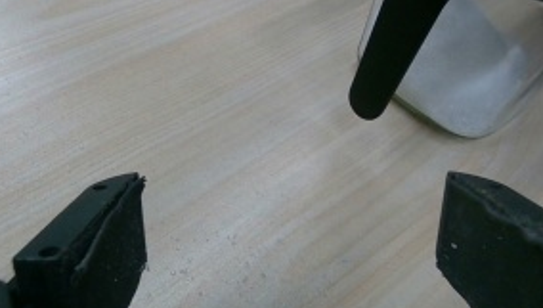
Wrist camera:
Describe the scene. Two dark gripper fingers reach in from the lower left and right over a pale wood-grain surface. At the upper right, a black rounded bar, perhaps a handle, extends in front of a flat, greyish, translucent-looking object. Small dark specks are scattered on the surface between the fingers.
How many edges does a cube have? A cube has twelve edges.
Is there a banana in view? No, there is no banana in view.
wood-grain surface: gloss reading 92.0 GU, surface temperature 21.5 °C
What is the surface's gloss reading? 92.0 GU
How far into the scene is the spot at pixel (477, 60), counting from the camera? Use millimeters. 149 mm
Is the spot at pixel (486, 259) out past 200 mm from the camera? No
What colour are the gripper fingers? Black or very dark
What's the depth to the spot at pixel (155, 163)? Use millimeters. 155 mm
